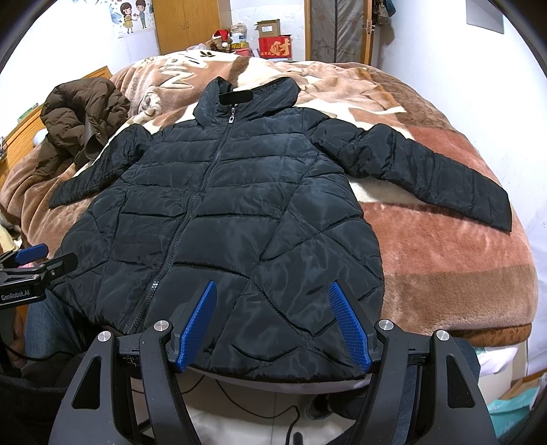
Query: Of the surface at <325, 118> and the surface at <161, 168>, which is a longer way from the camera?
Result: It's the surface at <325, 118>.
Query: Figure out the depth difference between the surface at <364, 182> and the closer surface at <305, 183>
Give it in cm.
Result: 4.7 cm, approximately.
Query: how far the surface at <325, 118> from the surface at <359, 348>
Give it in cm.
Result: Straight line: 47.7 cm.
Query: Is distance camera to the surface at <359, 348> smaller than 3 cm? Yes or no?
Result: No.
Query: Compute the norm of the vector from the surface at <305, 183> to the surface at <320, 122>. Give it in cm.
Result: They're about 21.5 cm apart.
